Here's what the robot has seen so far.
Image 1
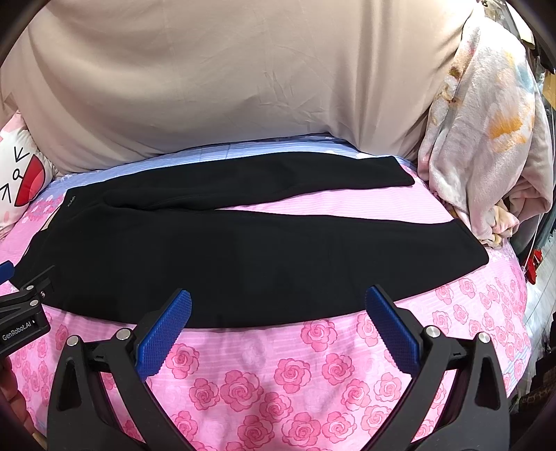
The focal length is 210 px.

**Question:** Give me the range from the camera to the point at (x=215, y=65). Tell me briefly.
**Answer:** Looks like 30.9 cm.

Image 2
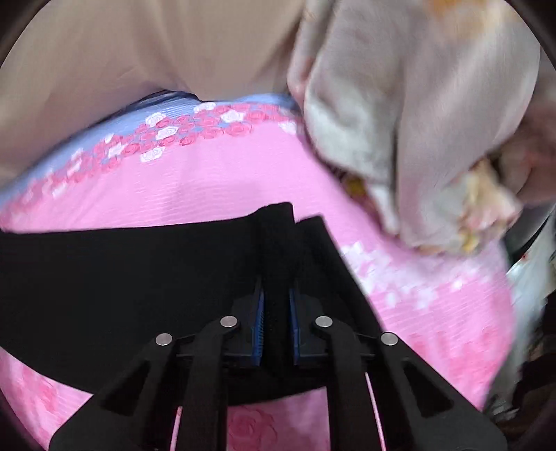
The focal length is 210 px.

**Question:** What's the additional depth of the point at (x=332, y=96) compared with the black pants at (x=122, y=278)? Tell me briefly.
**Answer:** 4.9 cm more distance.

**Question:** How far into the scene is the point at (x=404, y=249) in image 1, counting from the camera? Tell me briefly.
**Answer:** It's roughly 26.8 cm from the lens.

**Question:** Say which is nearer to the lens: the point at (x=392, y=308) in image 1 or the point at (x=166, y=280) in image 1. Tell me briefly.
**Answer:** That's the point at (x=392, y=308) in image 1.

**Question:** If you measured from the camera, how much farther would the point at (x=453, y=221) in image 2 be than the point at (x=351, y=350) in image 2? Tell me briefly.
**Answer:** 11.8 cm.

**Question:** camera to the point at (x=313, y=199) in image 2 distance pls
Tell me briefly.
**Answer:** I'd estimate 20.9 cm.

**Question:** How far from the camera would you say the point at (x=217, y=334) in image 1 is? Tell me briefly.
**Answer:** It's about 18.8 cm away.

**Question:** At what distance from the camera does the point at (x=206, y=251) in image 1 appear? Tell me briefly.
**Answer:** Roughly 25.6 cm.

